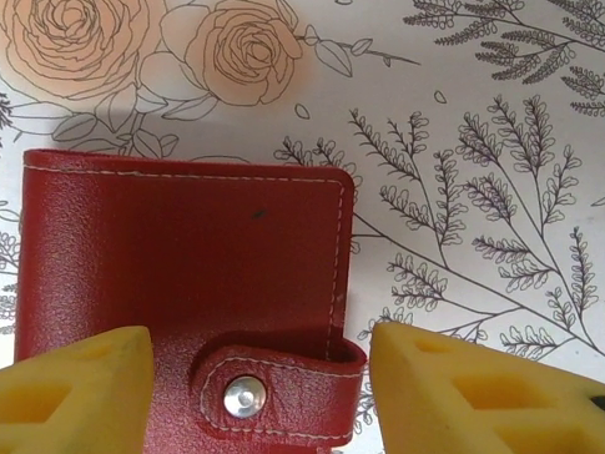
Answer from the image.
in-plane offset from the gripper axis to the white floral-printed table covering located at <423, 28>: Right: 0.04m, up: 0.05m
fingertips to the red card holder located at <221, 256>: 0.02m
the white floral-printed table covering located at <423, 28> approach depth from the jaw tips: 0.06m
